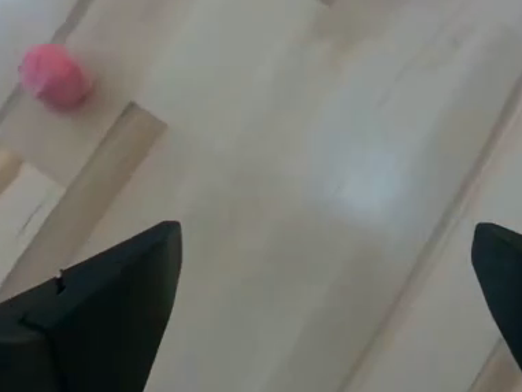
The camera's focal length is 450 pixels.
> How far should the jaws open to grab the small pink berry at column 54, row 76?
[A] 3.4 cm
[B] 5.1 cm
[A] 3.4 cm
> Need depth of the small pink berry at column 54, row 76 from the camera.
[A] 93.6 cm
[B] 20.8 cm
[C] 198.6 cm
[D] 44.1 cm
[B] 20.8 cm
